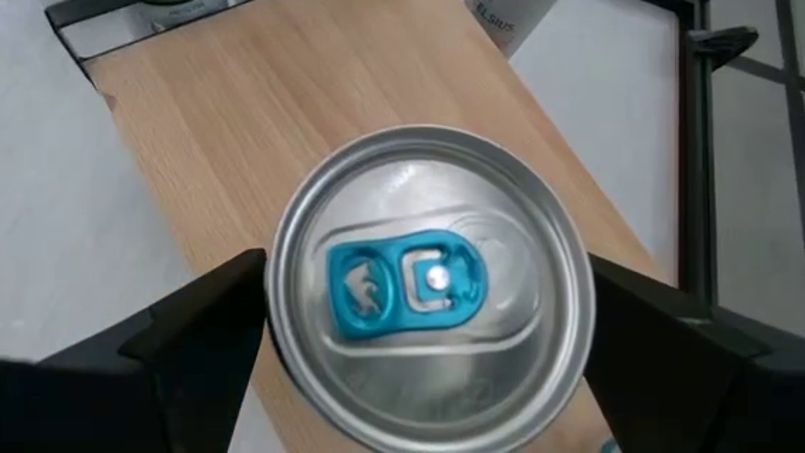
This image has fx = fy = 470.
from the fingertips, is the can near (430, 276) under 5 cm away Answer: Yes.
